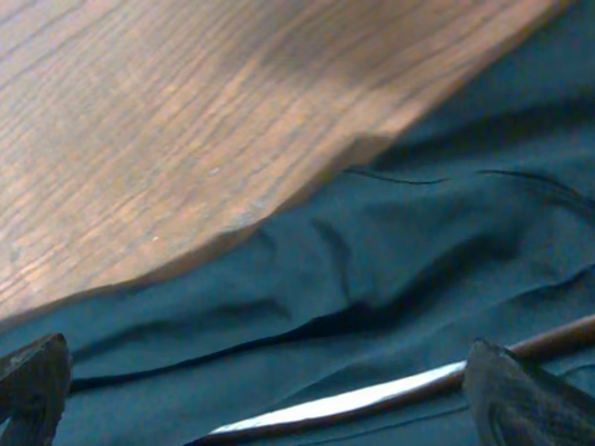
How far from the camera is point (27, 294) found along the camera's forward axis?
0.845 ft

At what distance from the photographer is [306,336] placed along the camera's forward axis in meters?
0.22

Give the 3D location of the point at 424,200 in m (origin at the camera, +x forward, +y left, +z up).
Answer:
(0.206, -0.063, 0.011)

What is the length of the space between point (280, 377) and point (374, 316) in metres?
0.06

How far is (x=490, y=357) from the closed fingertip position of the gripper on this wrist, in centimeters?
5.0

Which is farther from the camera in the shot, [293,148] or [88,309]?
[88,309]

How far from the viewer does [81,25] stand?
0.23 meters

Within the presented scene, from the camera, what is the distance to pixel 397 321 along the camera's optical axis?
0.699 feet

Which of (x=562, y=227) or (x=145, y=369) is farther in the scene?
(x=145, y=369)

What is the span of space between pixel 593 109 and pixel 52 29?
29.8cm

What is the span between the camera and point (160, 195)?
0.765 ft

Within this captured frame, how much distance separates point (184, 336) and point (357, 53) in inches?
7.31

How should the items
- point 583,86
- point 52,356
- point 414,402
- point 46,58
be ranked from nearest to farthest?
1. point 52,356
2. point 583,86
3. point 414,402
4. point 46,58

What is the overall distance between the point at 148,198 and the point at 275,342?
11.3 centimetres

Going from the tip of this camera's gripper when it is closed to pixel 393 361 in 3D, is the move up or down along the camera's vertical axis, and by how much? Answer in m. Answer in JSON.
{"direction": "down", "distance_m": 0.038}

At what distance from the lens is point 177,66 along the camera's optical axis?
0.23 metres

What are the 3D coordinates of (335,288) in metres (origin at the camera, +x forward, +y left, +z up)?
(0.218, -0.020, -0.035)

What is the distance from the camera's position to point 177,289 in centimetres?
23.6

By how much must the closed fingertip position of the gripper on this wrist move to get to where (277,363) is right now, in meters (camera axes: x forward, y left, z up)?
(0.133, 0.004, -0.045)

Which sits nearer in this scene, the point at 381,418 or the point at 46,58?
the point at 381,418

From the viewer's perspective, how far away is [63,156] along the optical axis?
24.4 centimetres

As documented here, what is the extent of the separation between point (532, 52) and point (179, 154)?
0.18 meters

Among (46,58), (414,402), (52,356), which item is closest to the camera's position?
(52,356)

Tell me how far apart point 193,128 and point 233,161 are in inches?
1.22

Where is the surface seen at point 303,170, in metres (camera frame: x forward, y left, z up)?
(0.216, -0.003, 0.028)

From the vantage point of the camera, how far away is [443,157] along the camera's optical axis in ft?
0.66

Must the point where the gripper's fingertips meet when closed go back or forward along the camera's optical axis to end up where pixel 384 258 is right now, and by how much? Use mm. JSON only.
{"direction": "forward", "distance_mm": 117}
